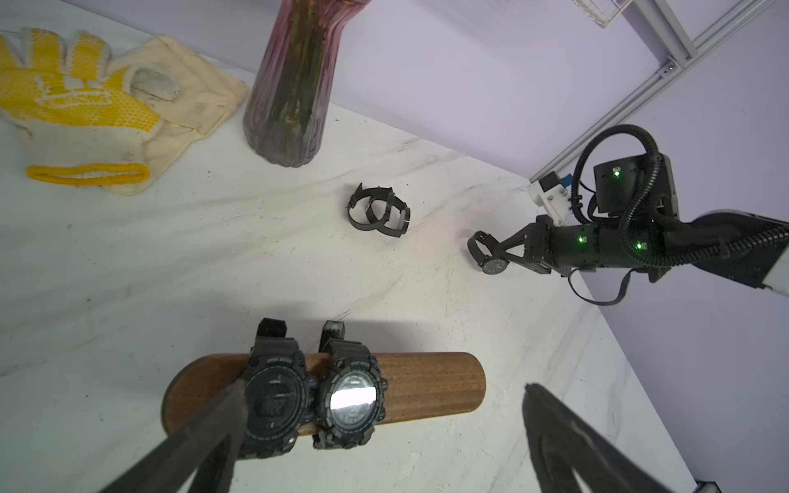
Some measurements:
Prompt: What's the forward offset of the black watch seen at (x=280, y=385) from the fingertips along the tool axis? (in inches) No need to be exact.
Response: around 2 inches

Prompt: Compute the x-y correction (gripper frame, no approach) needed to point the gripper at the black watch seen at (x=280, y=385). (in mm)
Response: left: 67 millimeters, down: 64 millimeters

